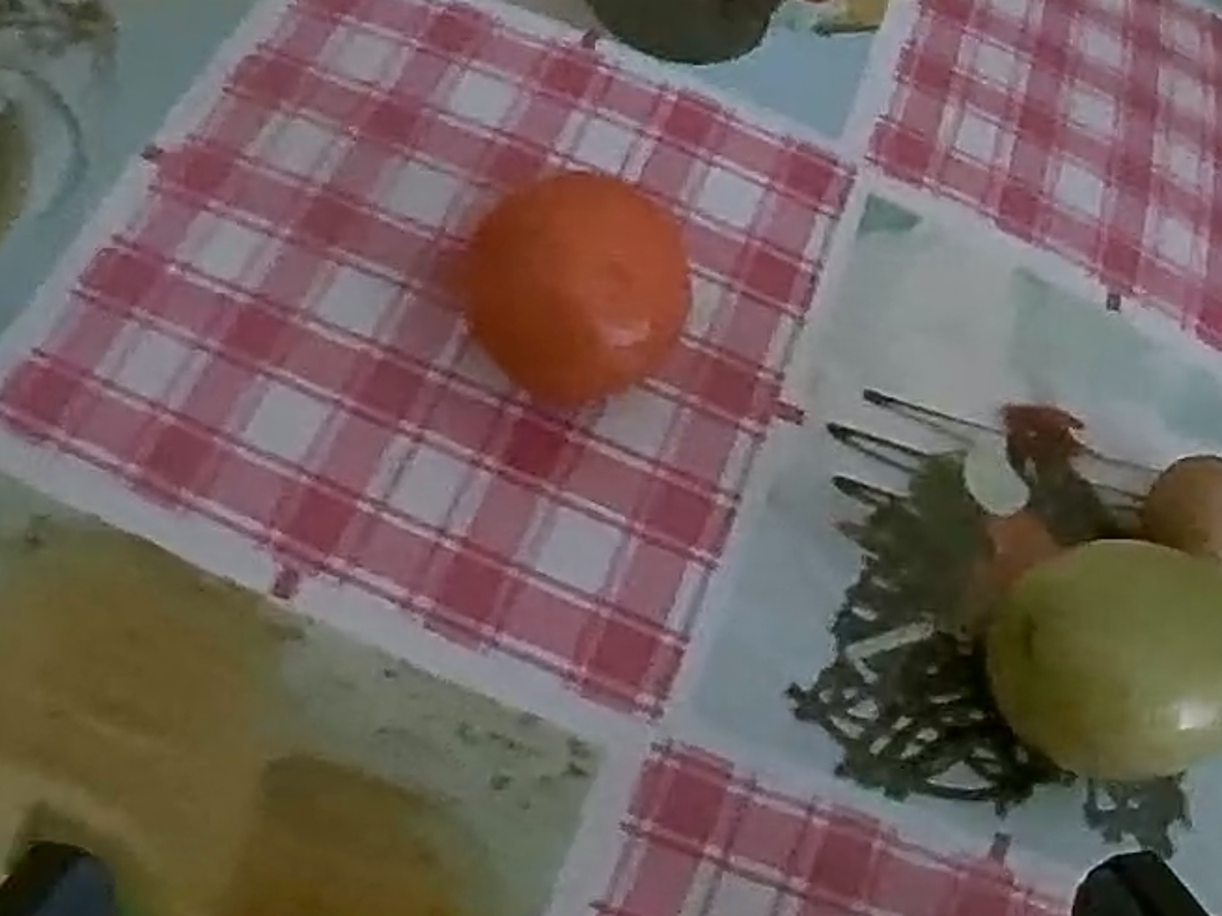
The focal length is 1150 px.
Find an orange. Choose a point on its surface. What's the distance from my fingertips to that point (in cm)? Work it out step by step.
Where the fingertips would meet: pixel (582, 814), depth: about 13.1 cm
Orange: pixel (581, 260), depth: about 16.8 cm
Forward = object depth - fingertip depth = 16.8 - 13.1 = 3.7 cm
Right of the fingertips: about 0.0 cm
Down from the fingertips: about -7.3 cm
Straight-line distance = sqrt(forward^2 + right^2 + down^2) = sqrt(3.7^2 + 0.0^2 + (-7.3)^2) = 8.2 cm
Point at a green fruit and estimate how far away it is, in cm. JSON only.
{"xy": [1129, 655], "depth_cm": 15.6}
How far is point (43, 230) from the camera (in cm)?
18.9
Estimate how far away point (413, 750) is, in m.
0.167
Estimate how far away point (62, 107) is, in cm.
19.9
